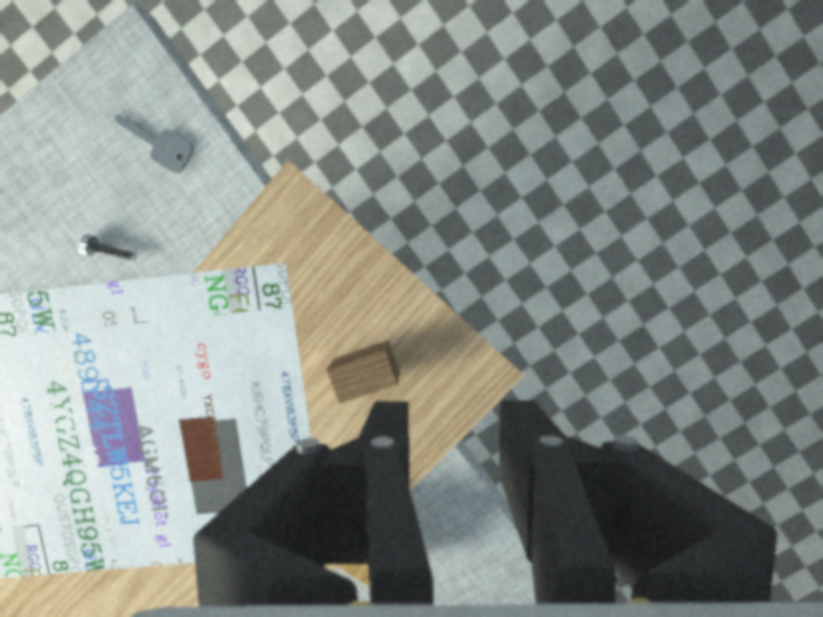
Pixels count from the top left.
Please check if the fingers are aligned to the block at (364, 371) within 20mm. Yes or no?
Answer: No
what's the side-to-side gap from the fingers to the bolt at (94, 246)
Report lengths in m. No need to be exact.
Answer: 0.22m to the left
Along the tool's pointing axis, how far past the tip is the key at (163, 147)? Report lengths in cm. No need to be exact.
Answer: 23cm
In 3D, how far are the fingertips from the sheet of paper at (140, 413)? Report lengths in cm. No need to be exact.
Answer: 32cm
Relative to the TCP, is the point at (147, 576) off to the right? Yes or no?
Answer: No
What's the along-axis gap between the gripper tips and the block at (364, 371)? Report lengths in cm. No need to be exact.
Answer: 20cm
